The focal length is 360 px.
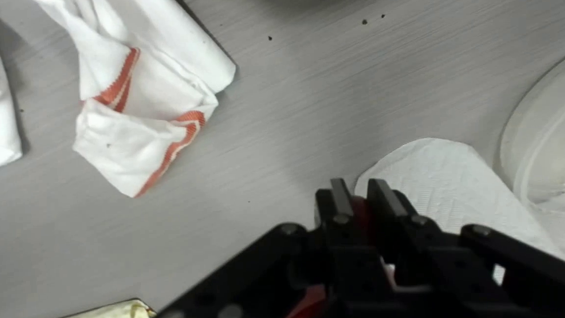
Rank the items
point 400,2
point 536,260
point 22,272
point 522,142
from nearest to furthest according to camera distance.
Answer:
1. point 536,260
2. point 400,2
3. point 522,142
4. point 22,272

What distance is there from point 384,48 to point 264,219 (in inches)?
9.90

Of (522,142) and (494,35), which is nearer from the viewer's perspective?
(494,35)

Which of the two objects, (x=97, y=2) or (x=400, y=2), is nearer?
(x=97, y=2)

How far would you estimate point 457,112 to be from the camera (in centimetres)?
38.5

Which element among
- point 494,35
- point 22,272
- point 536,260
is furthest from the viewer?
point 22,272

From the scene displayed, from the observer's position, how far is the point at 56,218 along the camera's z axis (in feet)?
1.367

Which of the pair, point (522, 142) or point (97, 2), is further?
point (522, 142)

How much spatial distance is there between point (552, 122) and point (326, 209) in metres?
0.305

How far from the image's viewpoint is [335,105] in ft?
1.182

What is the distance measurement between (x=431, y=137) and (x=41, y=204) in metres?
0.437

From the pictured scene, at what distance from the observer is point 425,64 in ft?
1.121

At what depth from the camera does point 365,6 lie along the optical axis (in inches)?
11.74

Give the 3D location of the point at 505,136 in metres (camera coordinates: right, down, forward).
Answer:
(0.255, -0.026, 0.407)

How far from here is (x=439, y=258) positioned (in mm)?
99

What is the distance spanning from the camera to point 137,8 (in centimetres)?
25.9

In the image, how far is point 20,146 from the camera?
1.106ft

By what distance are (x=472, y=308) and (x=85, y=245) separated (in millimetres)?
477

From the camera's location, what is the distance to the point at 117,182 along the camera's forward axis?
34.2 cm

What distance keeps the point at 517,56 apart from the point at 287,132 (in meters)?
0.237

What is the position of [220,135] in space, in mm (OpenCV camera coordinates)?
(-63, -24, 366)

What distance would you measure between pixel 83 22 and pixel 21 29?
0.219ft

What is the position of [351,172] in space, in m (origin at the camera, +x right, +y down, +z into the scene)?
(0.081, 0.016, 0.426)
